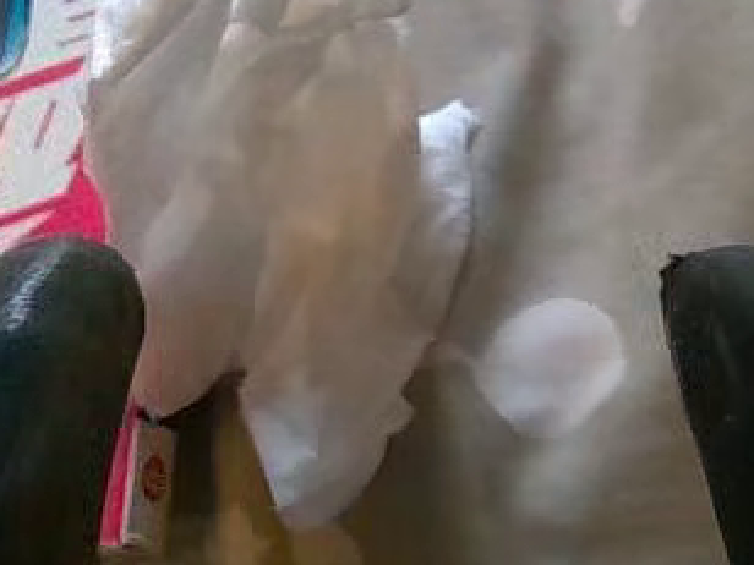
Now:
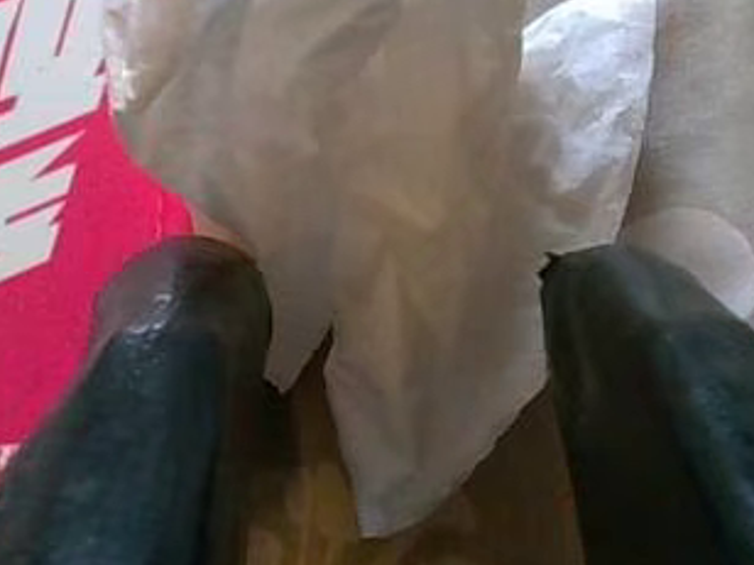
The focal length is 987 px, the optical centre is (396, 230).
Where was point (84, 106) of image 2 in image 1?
[55, 189]
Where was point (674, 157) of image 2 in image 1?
[564, 252]
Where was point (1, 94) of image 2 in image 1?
out of view
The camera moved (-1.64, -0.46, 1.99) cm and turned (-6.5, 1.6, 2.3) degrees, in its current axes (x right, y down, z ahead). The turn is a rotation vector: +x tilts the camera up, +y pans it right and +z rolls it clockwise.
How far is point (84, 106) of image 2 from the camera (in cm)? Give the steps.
Same point in image 1: (55, 189)
Lens distortion: small
With the camera's turn undone = (55, 189) rotated by (6.5, -1.6, -2.3) degrees = (16, 89)
Disparity in x = 16 - 84 = -68 px
Pixels from centre = 16 - 396 = -380 px
Depth = (focal length * move right - pixels from centre * move ahead) / disparity = (987 * (-1.64) - (-380) * 1.99) / (-68) = (-1618.68 - (-756.2)) / (-68) = -862.48 / (-68) = 12.7 cm
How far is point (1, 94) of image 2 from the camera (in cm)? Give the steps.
Same point in image 1: out of view, so can't triangulate
Estimated depth: about 12.5 cm
